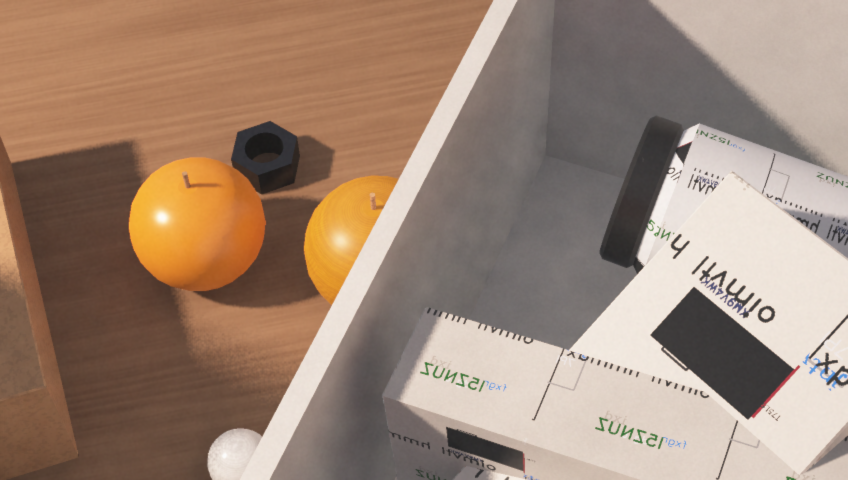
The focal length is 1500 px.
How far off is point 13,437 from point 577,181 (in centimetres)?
31.2

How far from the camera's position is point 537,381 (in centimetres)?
54.5

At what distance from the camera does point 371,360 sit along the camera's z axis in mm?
585

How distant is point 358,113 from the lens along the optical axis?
821 mm

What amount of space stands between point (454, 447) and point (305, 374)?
6.6 cm

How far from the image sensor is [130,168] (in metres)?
0.803

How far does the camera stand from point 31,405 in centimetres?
65.6

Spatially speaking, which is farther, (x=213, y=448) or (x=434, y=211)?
(x=213, y=448)

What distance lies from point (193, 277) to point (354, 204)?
0.087 meters

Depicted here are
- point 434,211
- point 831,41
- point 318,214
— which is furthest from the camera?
point 318,214

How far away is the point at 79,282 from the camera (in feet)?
2.497

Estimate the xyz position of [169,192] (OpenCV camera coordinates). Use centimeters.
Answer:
(-12.2, -2.3, 71.7)

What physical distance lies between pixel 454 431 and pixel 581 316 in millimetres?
206

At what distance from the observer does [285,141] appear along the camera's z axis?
0.789m

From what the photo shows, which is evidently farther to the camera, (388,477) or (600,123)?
(600,123)

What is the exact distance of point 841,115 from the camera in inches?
27.09

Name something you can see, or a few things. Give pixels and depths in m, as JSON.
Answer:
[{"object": "ball", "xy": [232, 453], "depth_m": 0.669}]

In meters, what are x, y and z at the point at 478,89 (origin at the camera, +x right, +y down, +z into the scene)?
(0.022, -0.062, 0.616)
